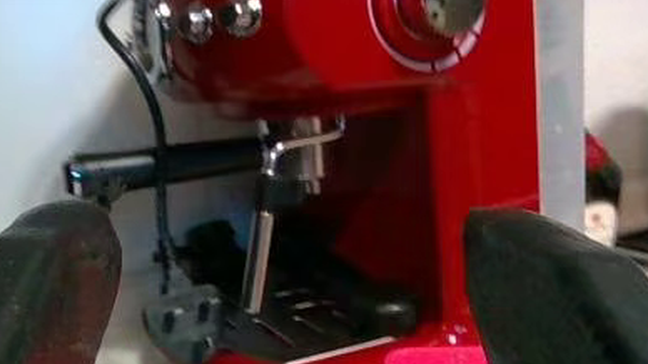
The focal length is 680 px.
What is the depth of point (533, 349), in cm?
7.7
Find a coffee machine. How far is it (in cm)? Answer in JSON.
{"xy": [398, 50], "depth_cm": 36.3}
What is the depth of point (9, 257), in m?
0.075
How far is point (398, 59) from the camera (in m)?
0.364
